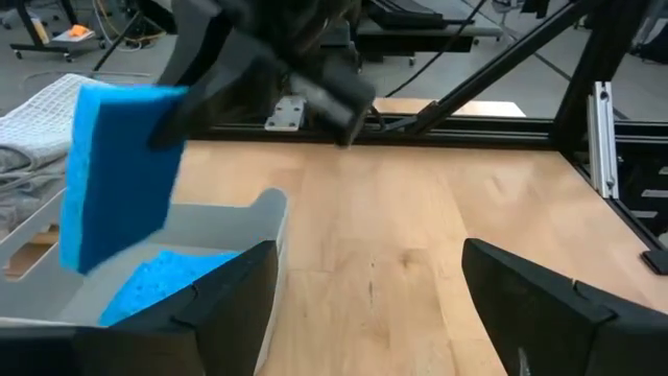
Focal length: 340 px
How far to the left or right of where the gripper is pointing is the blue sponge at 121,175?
The side offset from the fingertips to the blue sponge at 121,175 works out to 12 centimetres to the left.

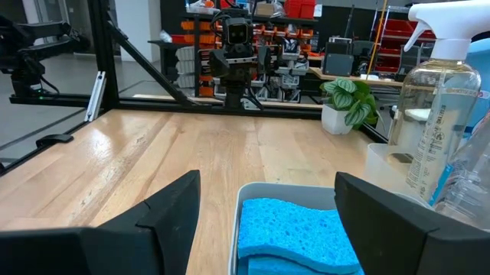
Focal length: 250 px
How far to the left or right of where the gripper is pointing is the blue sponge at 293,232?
The side offset from the fingertips to the blue sponge at 293,232 works out to 3 centimetres to the right.

